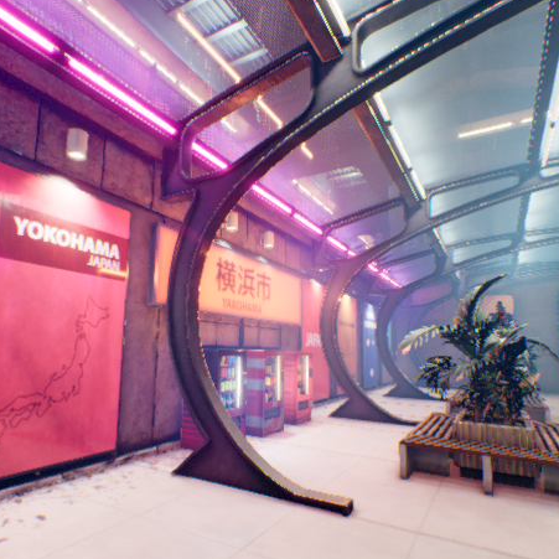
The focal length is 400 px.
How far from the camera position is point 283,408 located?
1021 centimetres

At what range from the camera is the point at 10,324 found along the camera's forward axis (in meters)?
5.23

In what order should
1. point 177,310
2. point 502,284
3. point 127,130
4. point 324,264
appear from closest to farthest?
point 177,310, point 127,130, point 324,264, point 502,284

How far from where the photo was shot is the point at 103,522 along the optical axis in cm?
441

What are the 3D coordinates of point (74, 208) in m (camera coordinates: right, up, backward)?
(-3.34, 1.14, -6.29)

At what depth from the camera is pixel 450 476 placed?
6.78 meters

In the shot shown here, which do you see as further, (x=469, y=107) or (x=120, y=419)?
(x=469, y=107)

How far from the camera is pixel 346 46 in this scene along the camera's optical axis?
6135mm

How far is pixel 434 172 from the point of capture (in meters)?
28.2

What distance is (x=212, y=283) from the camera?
9196 mm

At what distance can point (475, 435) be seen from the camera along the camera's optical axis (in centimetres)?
680

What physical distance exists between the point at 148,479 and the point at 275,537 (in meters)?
2.65

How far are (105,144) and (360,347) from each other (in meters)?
16.1

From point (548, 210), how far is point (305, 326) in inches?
754

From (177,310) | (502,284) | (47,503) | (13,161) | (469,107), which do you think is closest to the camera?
(47,503)

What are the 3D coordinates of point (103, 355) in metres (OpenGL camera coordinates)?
(-3.02, -1.30, -6.52)

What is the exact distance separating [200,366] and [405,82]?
17.9 m

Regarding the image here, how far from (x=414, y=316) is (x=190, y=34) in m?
19.7

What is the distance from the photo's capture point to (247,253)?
36.2 ft

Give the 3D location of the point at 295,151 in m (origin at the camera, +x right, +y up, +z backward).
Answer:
(0.82, 7.06, -22.63)

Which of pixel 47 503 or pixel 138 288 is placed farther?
pixel 138 288

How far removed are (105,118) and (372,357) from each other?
18157 mm

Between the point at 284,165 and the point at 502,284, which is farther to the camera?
the point at 502,284
